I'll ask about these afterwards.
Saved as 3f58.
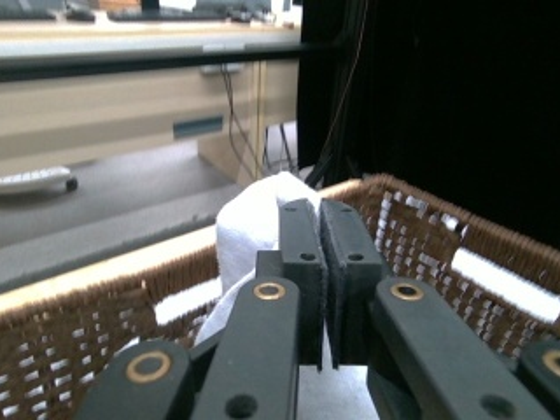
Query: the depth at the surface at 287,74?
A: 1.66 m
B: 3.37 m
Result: A
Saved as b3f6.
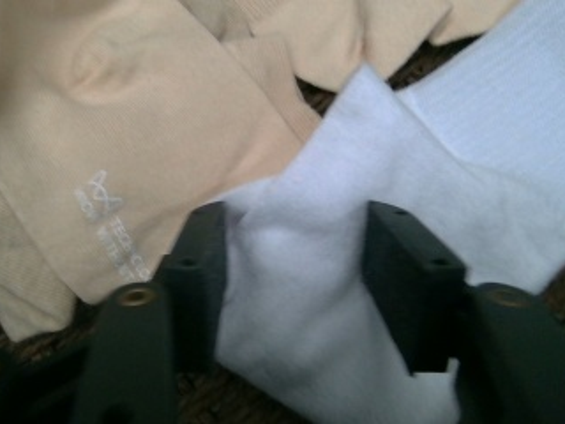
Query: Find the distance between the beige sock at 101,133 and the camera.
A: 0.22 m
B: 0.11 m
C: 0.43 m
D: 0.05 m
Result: B
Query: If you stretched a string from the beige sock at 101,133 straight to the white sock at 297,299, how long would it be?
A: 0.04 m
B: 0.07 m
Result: B
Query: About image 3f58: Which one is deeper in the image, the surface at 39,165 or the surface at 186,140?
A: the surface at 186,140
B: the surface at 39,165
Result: A
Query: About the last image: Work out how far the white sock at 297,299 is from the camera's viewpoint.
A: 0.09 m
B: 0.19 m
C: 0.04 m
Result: A
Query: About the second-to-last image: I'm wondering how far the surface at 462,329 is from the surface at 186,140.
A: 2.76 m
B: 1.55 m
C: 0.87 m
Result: B
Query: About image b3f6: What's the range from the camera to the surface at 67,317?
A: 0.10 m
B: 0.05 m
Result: A
